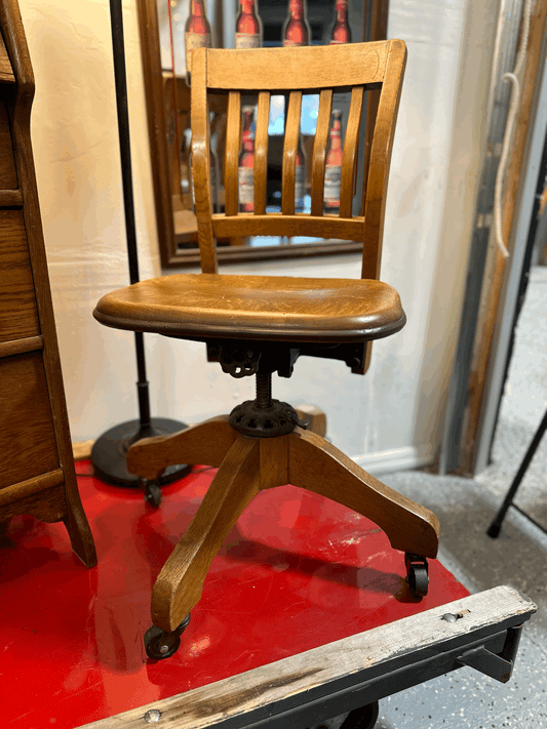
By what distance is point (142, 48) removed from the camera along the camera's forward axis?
1.23 metres

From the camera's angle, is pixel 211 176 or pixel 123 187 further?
pixel 211 176

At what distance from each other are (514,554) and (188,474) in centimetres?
106

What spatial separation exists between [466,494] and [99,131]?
167 cm

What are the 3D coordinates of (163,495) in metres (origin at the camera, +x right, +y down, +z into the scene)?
(-0.27, 0.32, 1.21)

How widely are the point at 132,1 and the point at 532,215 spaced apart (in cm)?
131

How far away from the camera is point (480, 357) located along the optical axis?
1.77m

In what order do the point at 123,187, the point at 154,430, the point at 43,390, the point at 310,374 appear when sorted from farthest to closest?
the point at 310,374
the point at 154,430
the point at 123,187
the point at 43,390

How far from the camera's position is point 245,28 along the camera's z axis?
130 cm

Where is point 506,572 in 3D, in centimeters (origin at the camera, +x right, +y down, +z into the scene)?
(69, 62, 149)

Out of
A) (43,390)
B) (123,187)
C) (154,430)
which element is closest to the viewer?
(43,390)

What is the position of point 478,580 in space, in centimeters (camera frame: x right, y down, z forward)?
(60, 63, 146)

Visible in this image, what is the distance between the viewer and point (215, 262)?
113 centimetres

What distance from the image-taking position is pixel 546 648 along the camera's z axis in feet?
4.06

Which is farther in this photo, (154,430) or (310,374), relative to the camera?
(310,374)

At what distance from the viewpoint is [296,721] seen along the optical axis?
0.68 m

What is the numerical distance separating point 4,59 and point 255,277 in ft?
1.76

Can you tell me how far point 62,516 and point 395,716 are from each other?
81 cm

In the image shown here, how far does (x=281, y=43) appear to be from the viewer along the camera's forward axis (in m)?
1.35

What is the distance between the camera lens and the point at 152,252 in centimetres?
140

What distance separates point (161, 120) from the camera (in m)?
1.28

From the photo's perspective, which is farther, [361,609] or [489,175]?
[489,175]

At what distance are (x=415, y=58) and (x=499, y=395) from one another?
1144mm
